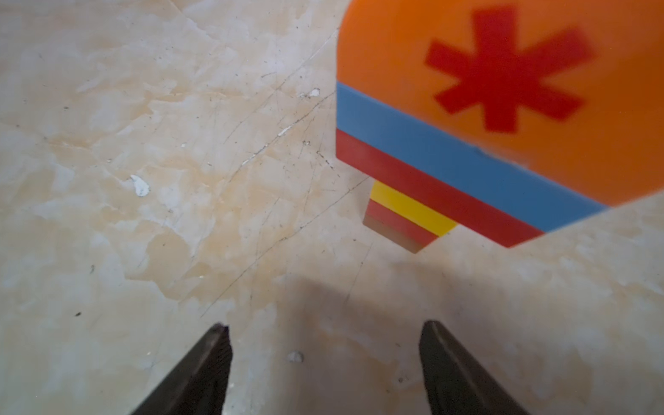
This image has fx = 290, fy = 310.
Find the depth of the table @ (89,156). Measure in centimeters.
about 17.1cm

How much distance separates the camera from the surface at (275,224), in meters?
about 0.158m

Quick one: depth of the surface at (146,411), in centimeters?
about 6.5cm

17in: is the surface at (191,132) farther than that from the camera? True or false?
false

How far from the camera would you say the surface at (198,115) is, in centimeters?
about 18.0cm

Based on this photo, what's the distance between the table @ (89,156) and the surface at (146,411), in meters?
about 0.170m

